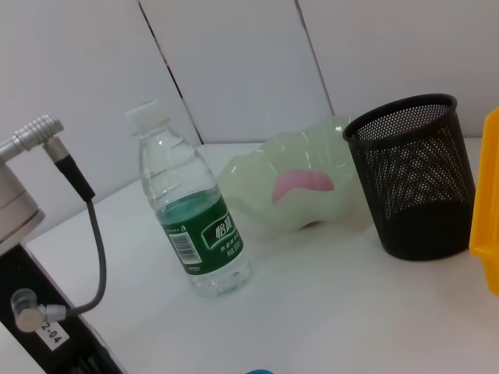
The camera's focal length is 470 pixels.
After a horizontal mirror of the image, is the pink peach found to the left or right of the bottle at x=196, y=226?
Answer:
left
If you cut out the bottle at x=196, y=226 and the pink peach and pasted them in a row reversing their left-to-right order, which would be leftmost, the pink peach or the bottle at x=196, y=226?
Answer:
the pink peach
